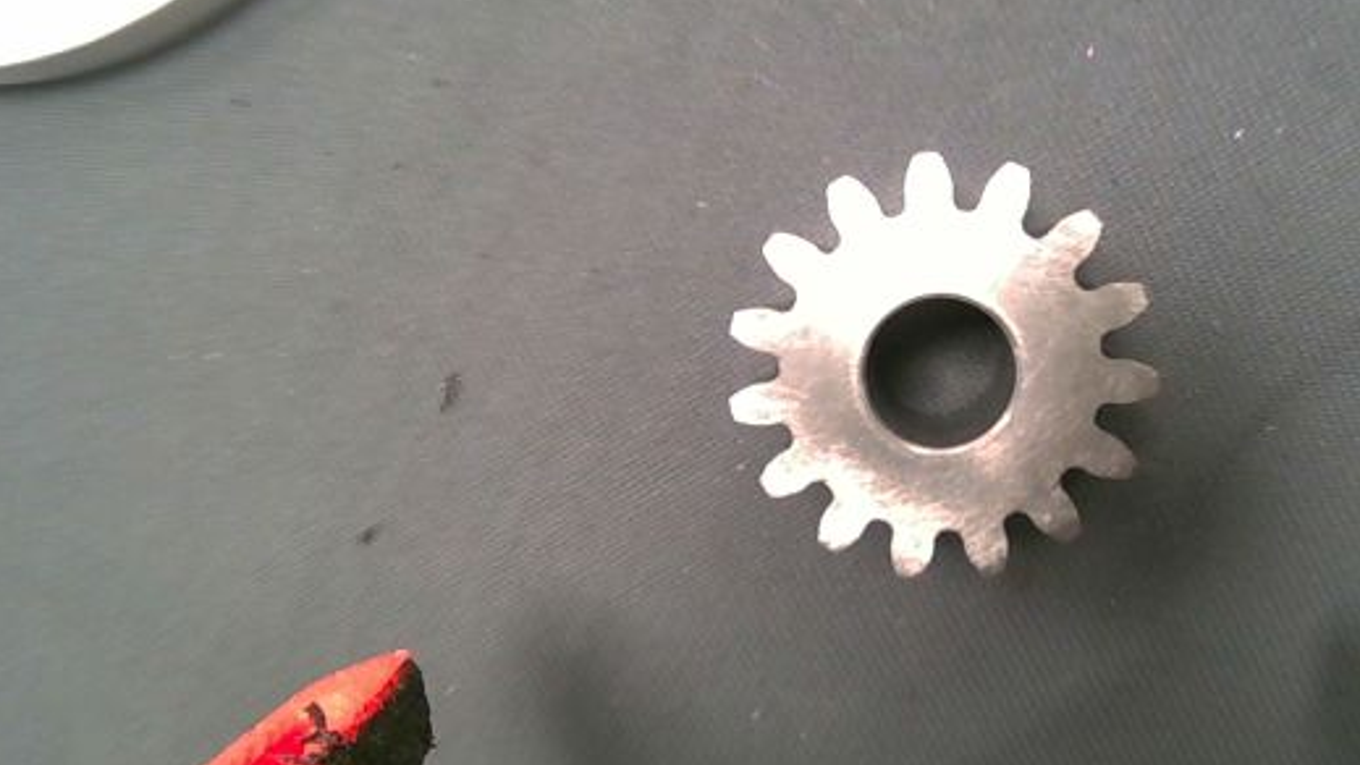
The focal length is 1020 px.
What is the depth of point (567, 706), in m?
0.13
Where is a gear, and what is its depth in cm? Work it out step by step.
Pixel: (942, 250)
Endpoints: (944, 163), (944, 530)
Apparent size = 530 − 163 = 367 px
Actual size ≈ 3.5 cm
Distance = focal length × actual size / apparent size = 1020 × 3.5 / 367 = 9.7 cm
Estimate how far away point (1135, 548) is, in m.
0.12
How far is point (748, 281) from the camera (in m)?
0.12
